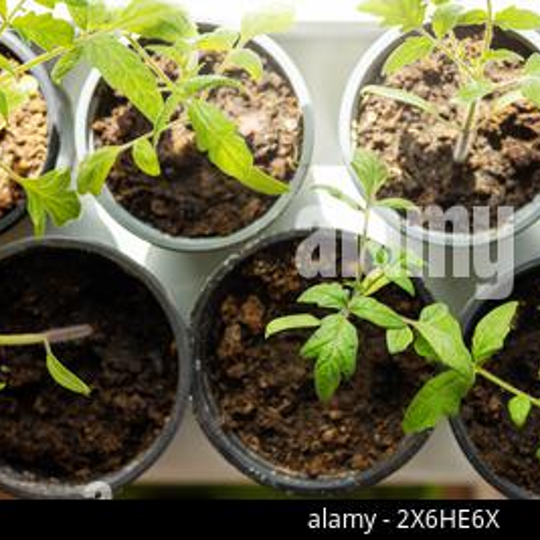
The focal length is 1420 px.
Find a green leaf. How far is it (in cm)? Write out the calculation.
Location: (229, 148)
Edge pixels: (191, 102), (272, 195)
Apparent span = √((272 - 191)² + (195 - 102)²) = 123 px
Actual span ≈ 4.1 cm
Distance from the camera = focal length × actual span / apparent span = 1420 × 4.1 / 123 = 47.3 cm
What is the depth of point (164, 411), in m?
0.567
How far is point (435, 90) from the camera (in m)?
0.577
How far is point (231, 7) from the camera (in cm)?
58.7
